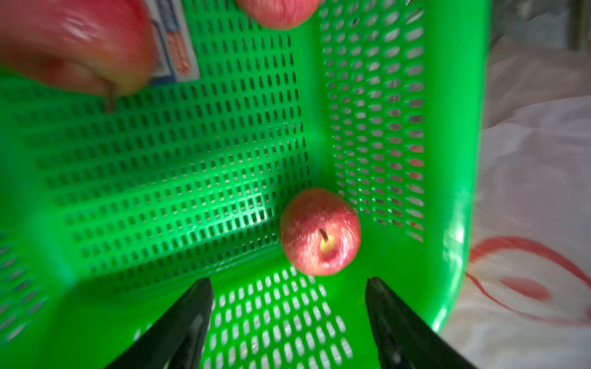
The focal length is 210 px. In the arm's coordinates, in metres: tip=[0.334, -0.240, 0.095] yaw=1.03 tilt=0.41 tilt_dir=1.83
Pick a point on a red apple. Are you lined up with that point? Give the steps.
Red apple: at (319, 231)
Where the gripper would land: (259, 221)
Error right in the image ≈ 0.031 m
Error up in the image ≈ 0.009 m (measured parallel to the ground, though from here the point appears below the landing spot)
Image right, in the arm's axes = (cos(yaw), sin(yaw)) = (cos(1.03), sin(1.03)) = (0.515, 0.857)
Image up, in the arm's axes = (-sin(yaw), cos(yaw)) = (-0.857, 0.515)
Move = error right * image right + error up * image up = 0.031 * (0.515, 0.857) + 0.009 * (-0.857, 0.515) = (0.008, 0.031) m
Target = tip + move = (0.334, -0.240) + (0.008, 0.031) = (0.342, -0.209) m
Length of the move = sqrt(0.008^2 + 0.031^2) = 0.032 m
Lined up (within 0.02 m)? 0.032 >= 0.02, so no
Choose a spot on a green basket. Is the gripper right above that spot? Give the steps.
Green basket: at (454, 160)
Where the gripper would land: (259, 221)
Error right in the image ≈ 0.083 m
Error up in the image ≈ 0.054 m
Image right, in the arm's axes = (cos(yaw), sin(yaw)) = (cos(1.03), sin(1.03)) = (0.515, 0.857)
Image up, in the arm's axes = (-sin(yaw), cos(yaw)) = (-0.857, 0.515)
Move = error right * image right + error up * image up = 0.083 * (0.515, 0.857) + 0.054 * (-0.857, 0.515) = (-0.004, 0.099) m
Target = tip + move = (0.334, -0.240) + (-0.004, 0.099) = (0.330, -0.141) m
Length of the move = sqrt((-0.004)^2 + 0.099^2) = 0.099 m
Lined up (within 0.02 m)? 0.099 >= 0.02, so no
